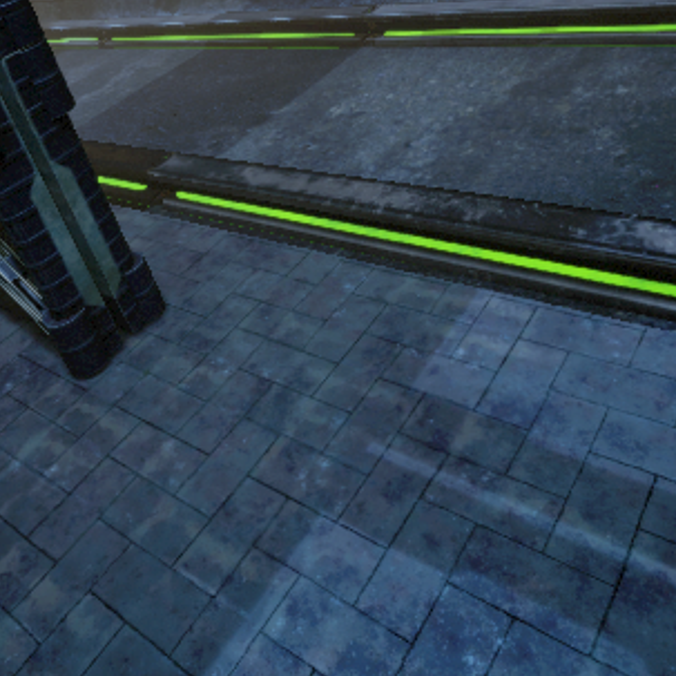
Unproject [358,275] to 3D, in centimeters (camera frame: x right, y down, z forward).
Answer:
(18, -67, 719)

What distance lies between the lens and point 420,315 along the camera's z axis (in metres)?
6.56

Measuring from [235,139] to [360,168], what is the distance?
3191 millimetres

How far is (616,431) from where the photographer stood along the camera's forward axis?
527cm

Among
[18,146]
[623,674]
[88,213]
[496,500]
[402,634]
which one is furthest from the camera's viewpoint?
[88,213]

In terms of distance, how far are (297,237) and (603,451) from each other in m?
5.61

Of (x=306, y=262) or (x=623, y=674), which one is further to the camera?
(x=306, y=262)

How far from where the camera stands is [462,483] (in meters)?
5.24

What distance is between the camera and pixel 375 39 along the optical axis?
1478 centimetres

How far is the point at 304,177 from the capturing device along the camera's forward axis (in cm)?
970

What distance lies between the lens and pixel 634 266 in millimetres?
7145

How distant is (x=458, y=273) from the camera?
851cm

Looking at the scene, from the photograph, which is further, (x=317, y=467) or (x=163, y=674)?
(x=317, y=467)

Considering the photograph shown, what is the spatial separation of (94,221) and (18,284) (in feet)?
3.54

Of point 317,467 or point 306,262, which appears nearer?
point 317,467

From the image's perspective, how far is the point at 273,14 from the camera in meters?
16.3

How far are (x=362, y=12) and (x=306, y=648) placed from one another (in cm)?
1350

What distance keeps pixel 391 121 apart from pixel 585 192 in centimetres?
403

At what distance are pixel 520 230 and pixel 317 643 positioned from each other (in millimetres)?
4716

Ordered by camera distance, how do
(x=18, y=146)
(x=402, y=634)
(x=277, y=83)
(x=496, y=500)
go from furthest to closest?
(x=277, y=83) → (x=18, y=146) → (x=496, y=500) → (x=402, y=634)

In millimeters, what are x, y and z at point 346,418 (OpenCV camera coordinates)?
(47, 569, 5877)

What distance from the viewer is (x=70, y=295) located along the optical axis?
6441mm

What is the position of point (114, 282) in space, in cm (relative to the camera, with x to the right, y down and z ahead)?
(-217, -57, 679)
